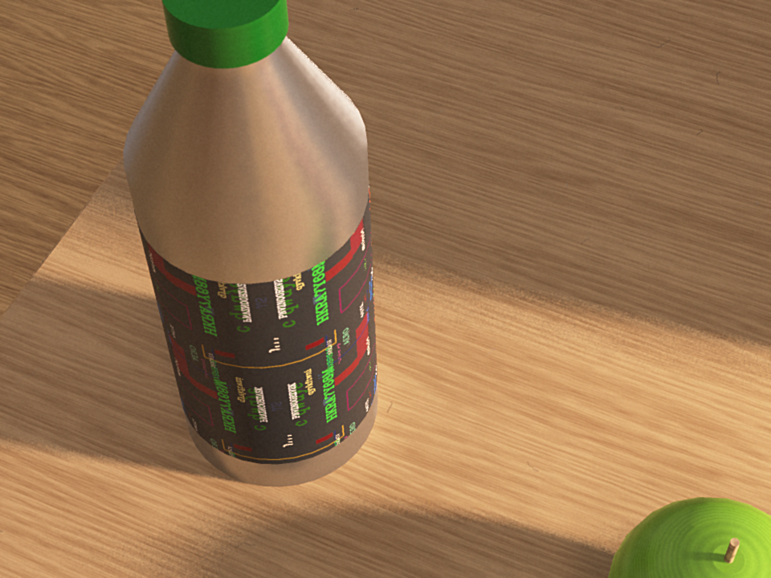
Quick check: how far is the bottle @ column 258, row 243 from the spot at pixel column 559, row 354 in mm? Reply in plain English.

The direct distance between the bottle @ column 258, row 243 and the spot at pixel column 559, row 354 works out to 166 mm.

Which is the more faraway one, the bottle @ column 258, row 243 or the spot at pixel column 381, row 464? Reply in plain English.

Of the pair the bottle @ column 258, row 243 and the spot at pixel column 381, row 464, the one farther out is the spot at pixel column 381, row 464.

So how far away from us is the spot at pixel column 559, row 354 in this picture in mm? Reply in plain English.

The spot at pixel column 559, row 354 is at a depth of 505 mm.

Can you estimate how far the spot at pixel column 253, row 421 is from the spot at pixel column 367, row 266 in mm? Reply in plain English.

As the crow flies, the spot at pixel column 367, row 266 to the spot at pixel column 253, row 421 is 63 mm.

